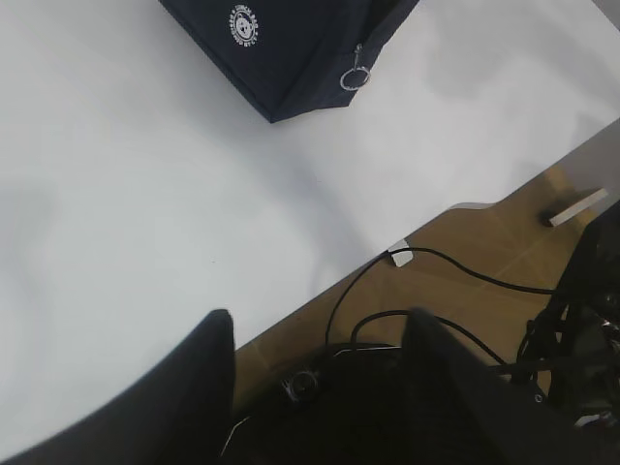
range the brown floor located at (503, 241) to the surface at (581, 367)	93.1 cm
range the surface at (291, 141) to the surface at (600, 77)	45.9 cm
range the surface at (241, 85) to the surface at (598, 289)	42.8 cm
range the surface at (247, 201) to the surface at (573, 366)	38.1 cm
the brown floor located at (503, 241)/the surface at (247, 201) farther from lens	the brown floor located at (503, 241)
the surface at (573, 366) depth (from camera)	50.4 cm
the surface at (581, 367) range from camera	50.0 cm
